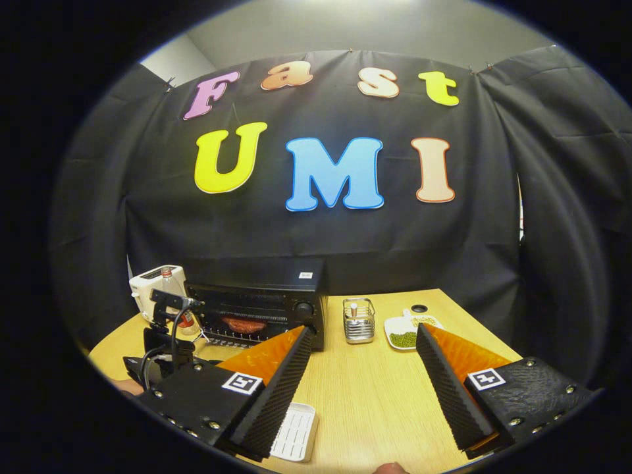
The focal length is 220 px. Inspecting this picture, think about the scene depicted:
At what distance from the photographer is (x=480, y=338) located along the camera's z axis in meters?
0.338

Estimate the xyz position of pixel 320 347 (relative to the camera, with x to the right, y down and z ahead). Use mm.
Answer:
(-1, 283, 425)

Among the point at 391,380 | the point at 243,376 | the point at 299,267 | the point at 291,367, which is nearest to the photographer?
the point at 243,376

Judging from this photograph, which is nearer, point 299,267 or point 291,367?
point 291,367

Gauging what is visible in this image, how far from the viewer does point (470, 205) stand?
2.148ft

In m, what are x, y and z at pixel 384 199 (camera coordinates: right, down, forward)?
(0.231, -0.150, 0.695)

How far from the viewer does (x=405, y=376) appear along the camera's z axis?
0.296 meters

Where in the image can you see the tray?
(295, 431)

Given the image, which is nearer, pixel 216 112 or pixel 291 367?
pixel 291 367

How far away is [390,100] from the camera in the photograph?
65.2cm

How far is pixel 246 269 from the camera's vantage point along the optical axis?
0.524 metres

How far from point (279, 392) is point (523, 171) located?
1.023 meters

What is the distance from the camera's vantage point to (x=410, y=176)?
676 mm

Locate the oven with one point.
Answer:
(259,309)

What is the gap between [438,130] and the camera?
0.641 m

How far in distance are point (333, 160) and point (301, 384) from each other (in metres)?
0.733

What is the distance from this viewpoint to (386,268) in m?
0.718

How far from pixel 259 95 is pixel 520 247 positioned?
1336 mm

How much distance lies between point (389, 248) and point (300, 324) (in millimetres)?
451
